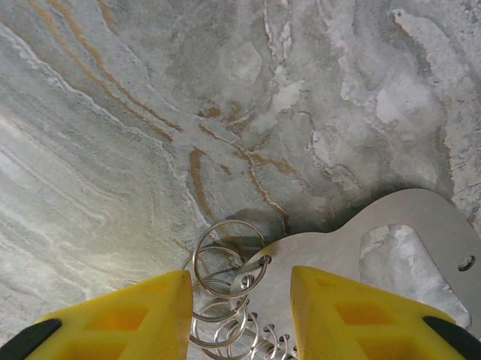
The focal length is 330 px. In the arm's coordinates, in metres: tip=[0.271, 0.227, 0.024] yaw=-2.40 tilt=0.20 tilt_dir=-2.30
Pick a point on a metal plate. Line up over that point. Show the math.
Metal plate: at (450, 240)
Where the gripper would land: (234, 258)
Error right in the picture ≈ 0.082 m
Error up in the picture ≈ -0.007 m (measured parallel to the ground, though from here the point appears above the landing spot)
Picture right, in the arm's axes = (cos(yaw), sin(yaw)) = (cos(-2.40), sin(-2.40)) = (-0.737, -0.675)
Picture up, in the arm's axes = (-sin(yaw), cos(yaw)) = (0.675, -0.737)
Move = error right × picture right + error up × picture up = 0.082 × (-0.737, -0.675) + (-0.007) × (0.675, -0.737) = (-0.065, -0.050) m
New position = tip + move = (0.271, 0.227) + (-0.065, -0.050) = (0.206, 0.177) m
Distance to move = √((-0.065)² + (-0.050)²) = 0.082 m
Lined up already (within 0.02 m)? 0.082 ≥ 0.02, so no
